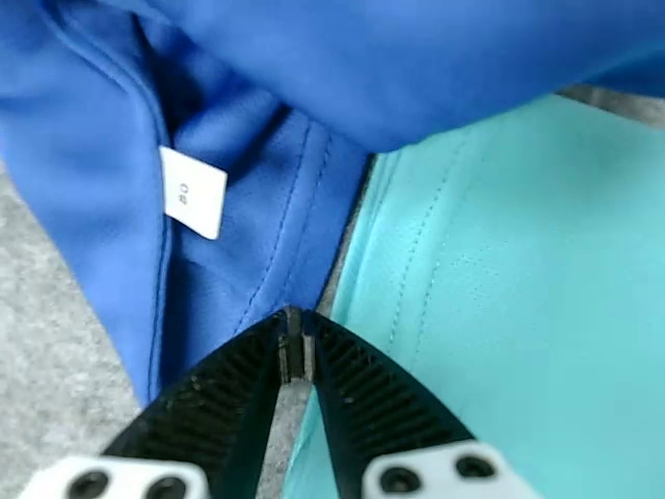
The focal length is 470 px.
**What's the z-distance of point (115, 108) from the camera in centimeters?**
~9.9 cm.

**Report the depth value at point (643, 364). In centimeters, please.**
~12.4 cm.

**How far into the scene is point (584, 230), counting from the camera in centimeters?**
~11.7 cm.

**From this vantage point, how far off is point (186, 149) in centimeters?**
~10.1 cm.

**From point (584, 230), how far is point (643, 364) in centimeters?**
~4.1 cm.

**Tell me the distance between the camera and point (503, 408). In centimeters, please.**
~12.8 cm.

**What is the direct line distance between point (115, 108) and point (503, 408) in centimeters?**
~12.1 cm.

